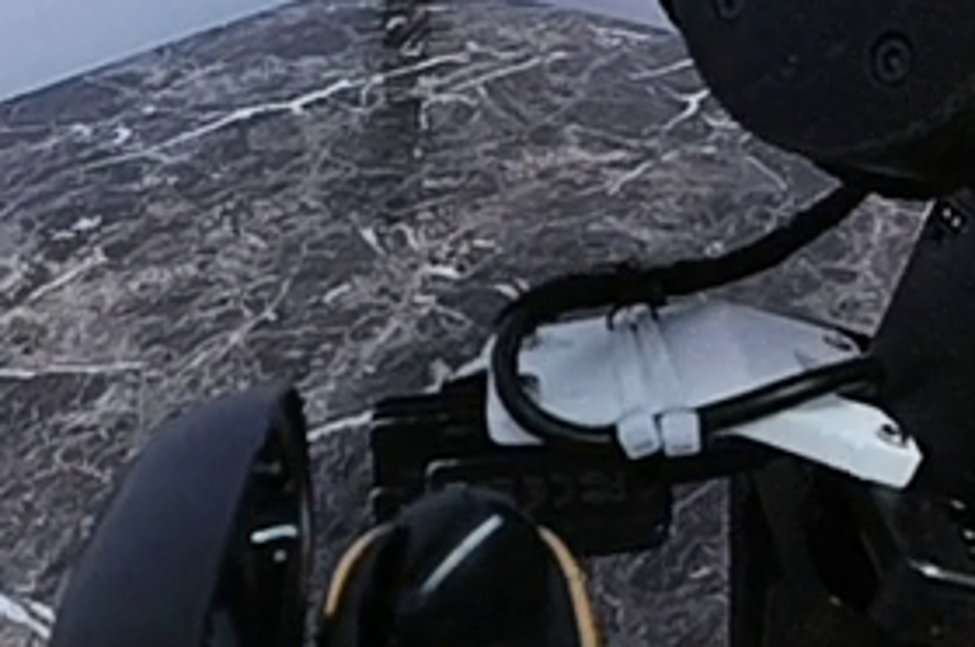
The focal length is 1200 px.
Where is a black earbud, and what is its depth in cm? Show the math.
Location: (464, 572)
Opposite edges: (362, 615), (541, 536)
Apparent size = √((541 - 362)² + (615 - 536)²) = 196 px
Physical size ≈ 1.6 cm
Depth = focal length × physical size / apparent size = 1200 × 1.6 / 196 = 9.8 cm
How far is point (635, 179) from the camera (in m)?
0.578
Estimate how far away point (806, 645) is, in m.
0.194
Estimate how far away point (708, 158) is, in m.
0.603
